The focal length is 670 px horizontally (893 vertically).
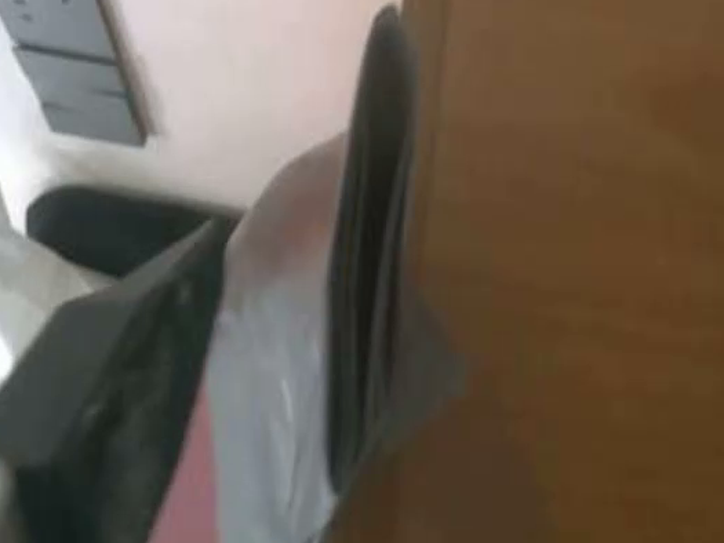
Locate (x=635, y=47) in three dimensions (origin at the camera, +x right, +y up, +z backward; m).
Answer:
(0.081, 0.050, -0.187)

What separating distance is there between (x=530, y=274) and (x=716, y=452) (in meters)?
0.053

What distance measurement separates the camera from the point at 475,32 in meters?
0.188

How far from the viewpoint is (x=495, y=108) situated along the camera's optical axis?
0.590ft

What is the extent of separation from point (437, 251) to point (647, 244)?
0.055 metres

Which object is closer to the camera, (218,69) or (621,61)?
(621,61)

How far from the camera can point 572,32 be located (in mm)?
189

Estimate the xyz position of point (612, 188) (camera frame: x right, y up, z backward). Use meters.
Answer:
(0.067, 0.017, -0.171)

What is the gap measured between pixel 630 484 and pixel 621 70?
3.53 inches

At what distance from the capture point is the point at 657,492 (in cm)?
14.6

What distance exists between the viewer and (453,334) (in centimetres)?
15.8

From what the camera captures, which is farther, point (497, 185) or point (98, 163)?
point (98, 163)

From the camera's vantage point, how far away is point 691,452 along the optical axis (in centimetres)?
14.9

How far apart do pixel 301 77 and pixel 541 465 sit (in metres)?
0.387

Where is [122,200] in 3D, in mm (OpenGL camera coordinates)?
(-239, 55, -694)

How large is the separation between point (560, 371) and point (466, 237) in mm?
34

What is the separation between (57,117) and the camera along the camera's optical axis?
1.996ft

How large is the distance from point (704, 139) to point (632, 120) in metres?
0.021

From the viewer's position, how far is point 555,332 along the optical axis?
158mm

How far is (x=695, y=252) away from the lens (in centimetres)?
16.5

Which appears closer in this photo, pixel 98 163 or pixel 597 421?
pixel 597 421
